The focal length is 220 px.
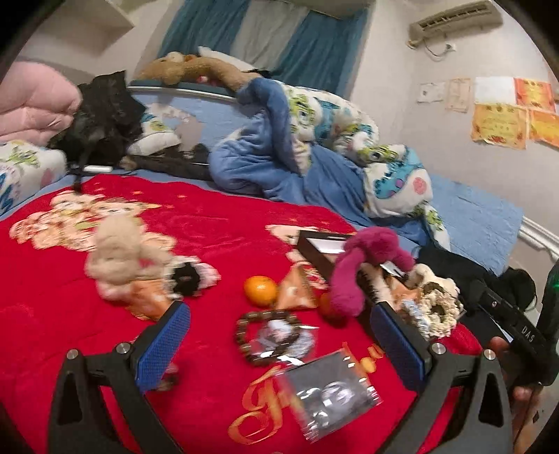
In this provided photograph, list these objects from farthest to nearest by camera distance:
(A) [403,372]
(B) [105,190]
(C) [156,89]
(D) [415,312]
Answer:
(C) [156,89] > (B) [105,190] > (D) [415,312] > (A) [403,372]

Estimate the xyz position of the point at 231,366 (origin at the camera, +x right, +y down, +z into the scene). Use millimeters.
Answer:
(-42, 110, 159)

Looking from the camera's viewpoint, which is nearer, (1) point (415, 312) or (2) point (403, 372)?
(2) point (403, 372)

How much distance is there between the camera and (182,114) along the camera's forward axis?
3.412 feet

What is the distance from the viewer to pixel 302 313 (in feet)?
0.835

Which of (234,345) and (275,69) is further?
(275,69)

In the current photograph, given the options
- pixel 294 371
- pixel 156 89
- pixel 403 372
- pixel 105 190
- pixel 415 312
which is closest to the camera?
pixel 403 372

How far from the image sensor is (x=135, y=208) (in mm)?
397

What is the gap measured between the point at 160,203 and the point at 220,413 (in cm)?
49.4

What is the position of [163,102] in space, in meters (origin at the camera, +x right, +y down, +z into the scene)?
(-0.720, -0.843, 0.974)

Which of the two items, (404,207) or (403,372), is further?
(404,207)

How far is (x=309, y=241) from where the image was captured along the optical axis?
0.397 m

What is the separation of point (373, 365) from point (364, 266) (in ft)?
0.538

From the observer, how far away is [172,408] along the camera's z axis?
0.338 ft

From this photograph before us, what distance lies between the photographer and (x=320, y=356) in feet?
0.619

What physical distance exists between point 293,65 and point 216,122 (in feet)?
3.521

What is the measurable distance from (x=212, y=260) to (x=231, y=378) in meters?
0.201

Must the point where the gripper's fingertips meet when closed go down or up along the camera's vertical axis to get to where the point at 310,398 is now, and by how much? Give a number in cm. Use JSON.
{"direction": "down", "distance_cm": 9.9}

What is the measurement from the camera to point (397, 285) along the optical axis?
289 millimetres

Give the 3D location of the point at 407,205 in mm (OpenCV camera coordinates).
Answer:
(568, -154, 827)

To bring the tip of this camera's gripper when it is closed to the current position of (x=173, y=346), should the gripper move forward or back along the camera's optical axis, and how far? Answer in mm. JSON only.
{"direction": "back", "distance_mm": 47}

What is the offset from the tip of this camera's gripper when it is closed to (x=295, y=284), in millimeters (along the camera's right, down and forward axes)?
(19, 19, 121)

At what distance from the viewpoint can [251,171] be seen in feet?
2.621

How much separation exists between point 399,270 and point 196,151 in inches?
45.25

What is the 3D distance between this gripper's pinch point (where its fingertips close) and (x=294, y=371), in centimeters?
9.2

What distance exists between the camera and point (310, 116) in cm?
81.2

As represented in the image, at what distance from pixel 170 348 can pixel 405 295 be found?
1.040 ft
